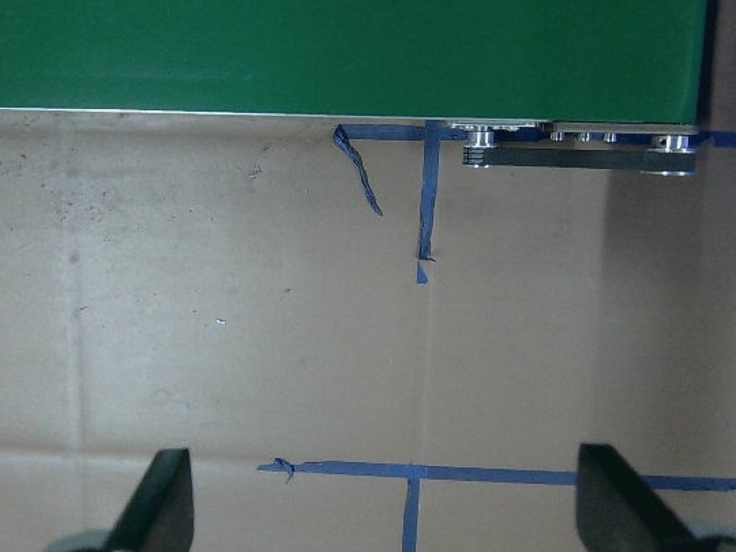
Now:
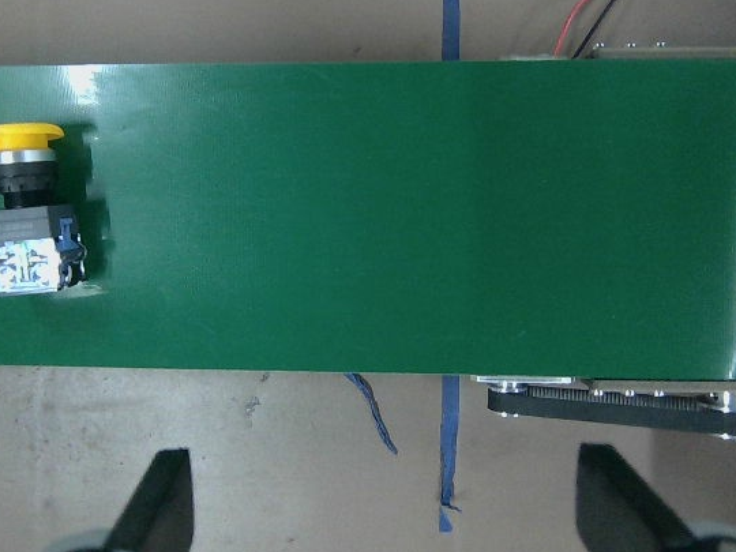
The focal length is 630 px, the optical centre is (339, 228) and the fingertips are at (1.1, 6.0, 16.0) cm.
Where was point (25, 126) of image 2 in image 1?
out of view
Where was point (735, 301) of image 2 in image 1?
[686, 33]
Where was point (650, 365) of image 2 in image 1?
[607, 105]
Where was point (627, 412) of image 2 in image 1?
[584, 157]
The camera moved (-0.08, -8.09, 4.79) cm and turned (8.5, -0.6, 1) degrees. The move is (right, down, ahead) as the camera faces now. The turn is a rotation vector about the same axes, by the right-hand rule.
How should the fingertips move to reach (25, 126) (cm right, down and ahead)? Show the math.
Same point in image 1: out of view, so can't triangulate
Depth by eye ≈ 30.2 cm
Right of the camera = (x − centre x) × depth ÷ focal length = (25 − 339) × 30.2 ÷ 630 = -15.1 cm
Down from the camera = (y − centre y) × depth ÷ focal length = (126 − 228) × 30.2 ÷ 630 = -4.9 cm
From the fingertips = (right, down, depth) − fingertips = (-15.1, -4.9, 30.2) − (1.1, 6.0, 16.0) = (-16.2, -10.9, 14.2) cm
If I closed now, would that point be between the fingertips? no
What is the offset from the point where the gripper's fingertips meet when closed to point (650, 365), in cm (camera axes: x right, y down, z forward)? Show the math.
Same point in image 1: (607, 105)
Lens distortion: small
Corrected for the turn = (607, 105) rotated by (-8.5, 0.6, -1) degrees = (609, 195)
Disparity in y = 195 − 365 = -170 px
Pixels from centre = 195 − 228 = -33 px
Depth = (focal length × move down − pixels from centre × move ahead) ÷ disparity = (630 × (-8.09) − (-33) × 4.79) ÷ (-170) = (-5096.7 − (-158.07)) ÷ (-170) = -4938.63 ÷ (-170) = 29.1 cm
Right of the camera = (x − centre x) × depth ÷ focal length = (650 − 339) × 29.1 ÷ 630 = 14.4 cm
Down from the camera = (y − centre y) × depth ÷ focal length = (365 − 228) × 29.1 ÷ 630 = 6.3 cm
From the fingertips = (right, down, depth) − fingertips = (14.4, 6.3, 29.1) − (1.1, 6.0, 16.0) = (13.3, 0.3, 13.1) cm
If I closed now, would that point be between the fingertips? no
